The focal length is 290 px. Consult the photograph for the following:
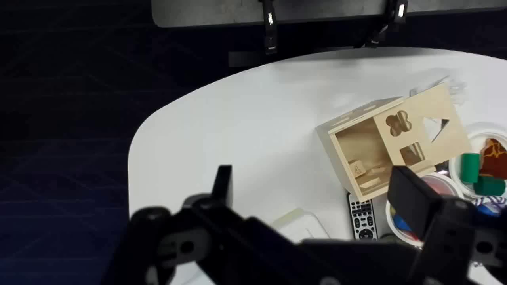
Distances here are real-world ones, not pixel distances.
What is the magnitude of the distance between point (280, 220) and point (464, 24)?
1.354 meters

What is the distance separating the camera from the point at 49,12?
1.483 m

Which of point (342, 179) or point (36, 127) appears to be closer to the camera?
point (342, 179)

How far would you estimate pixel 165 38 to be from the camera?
1.459m

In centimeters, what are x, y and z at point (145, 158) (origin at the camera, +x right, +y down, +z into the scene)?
(-25.5, 3.5, 67.6)

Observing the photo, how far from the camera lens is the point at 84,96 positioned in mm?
1519

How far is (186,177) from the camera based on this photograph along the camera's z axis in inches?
26.50

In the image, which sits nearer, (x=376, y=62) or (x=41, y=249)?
(x=376, y=62)

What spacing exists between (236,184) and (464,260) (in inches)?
23.53

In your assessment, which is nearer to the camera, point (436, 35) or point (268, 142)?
point (268, 142)

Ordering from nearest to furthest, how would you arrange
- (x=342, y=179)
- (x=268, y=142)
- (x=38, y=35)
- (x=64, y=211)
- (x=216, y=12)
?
(x=216, y=12)
(x=342, y=179)
(x=268, y=142)
(x=38, y=35)
(x=64, y=211)

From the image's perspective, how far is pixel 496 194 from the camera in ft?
1.938

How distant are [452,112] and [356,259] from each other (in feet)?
1.687

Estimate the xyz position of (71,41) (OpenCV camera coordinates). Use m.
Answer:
(-0.942, -0.525, 1.490)

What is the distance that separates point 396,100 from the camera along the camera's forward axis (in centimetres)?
49.1

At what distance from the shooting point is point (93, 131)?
1.541 meters

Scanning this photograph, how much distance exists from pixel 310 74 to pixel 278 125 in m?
0.130

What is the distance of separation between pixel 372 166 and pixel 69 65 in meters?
1.567

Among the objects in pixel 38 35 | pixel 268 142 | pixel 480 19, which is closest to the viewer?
pixel 268 142

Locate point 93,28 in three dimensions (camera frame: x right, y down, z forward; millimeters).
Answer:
(-821, -585, 1477)

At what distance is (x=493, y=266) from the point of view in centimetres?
11.5

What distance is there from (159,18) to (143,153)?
313 millimetres

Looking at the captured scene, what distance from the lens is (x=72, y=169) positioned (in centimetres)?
157.5
